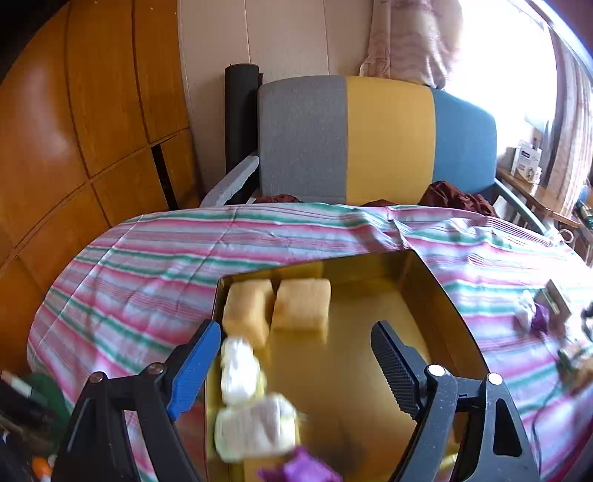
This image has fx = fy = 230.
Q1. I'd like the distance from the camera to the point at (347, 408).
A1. roughly 19.9 centimetres

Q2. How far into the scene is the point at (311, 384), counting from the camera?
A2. roughly 22.4 centimetres

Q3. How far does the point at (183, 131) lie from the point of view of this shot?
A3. roughly 103.2 centimetres

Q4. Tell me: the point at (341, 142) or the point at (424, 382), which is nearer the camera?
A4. the point at (424, 382)

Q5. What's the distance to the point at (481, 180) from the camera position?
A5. roughly 74.1 centimetres

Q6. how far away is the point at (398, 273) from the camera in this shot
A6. roughly 32.2 centimetres

